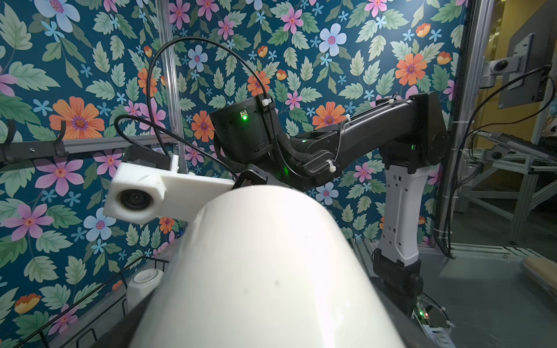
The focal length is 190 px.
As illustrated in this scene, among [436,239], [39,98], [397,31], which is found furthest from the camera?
[436,239]

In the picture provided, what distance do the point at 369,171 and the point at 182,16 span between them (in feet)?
2.949

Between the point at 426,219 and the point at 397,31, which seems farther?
the point at 426,219

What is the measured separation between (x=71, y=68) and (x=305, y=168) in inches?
24.60

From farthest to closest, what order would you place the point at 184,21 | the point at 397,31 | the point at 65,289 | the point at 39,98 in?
the point at 184,21, the point at 397,31, the point at 65,289, the point at 39,98

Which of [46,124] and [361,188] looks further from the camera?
[361,188]

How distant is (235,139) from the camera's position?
226 millimetres

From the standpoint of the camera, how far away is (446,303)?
49.3 cm

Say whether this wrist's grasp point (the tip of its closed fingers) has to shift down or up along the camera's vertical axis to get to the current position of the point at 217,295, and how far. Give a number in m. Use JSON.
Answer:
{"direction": "up", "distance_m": 0.023}

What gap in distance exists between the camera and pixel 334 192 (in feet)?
2.507

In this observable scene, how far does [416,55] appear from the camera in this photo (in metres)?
0.615

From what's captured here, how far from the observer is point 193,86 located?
796 mm

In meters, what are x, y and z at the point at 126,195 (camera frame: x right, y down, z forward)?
(-0.096, 0.012, 0.133)

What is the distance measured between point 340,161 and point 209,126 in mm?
668

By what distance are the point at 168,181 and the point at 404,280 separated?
1.634 ft

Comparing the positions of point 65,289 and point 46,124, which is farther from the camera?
point 65,289

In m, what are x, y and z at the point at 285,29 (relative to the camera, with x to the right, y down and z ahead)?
(0.064, -0.481, 0.680)

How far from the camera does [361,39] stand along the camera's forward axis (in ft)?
2.092

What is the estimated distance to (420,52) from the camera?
612 mm

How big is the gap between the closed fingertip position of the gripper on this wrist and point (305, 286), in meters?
0.050

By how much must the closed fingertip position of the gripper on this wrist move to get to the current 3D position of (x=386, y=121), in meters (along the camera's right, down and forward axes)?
(0.188, -0.130, 0.209)

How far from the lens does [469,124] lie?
1.956 ft

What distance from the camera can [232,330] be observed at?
1.71 inches

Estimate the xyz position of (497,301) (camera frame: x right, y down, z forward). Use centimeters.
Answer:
(58.0, 29.4, 48.9)

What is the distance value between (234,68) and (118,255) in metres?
0.718

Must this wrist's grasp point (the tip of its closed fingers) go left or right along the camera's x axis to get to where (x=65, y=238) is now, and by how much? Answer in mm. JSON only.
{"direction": "left", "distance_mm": 495}

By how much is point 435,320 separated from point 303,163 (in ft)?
1.673
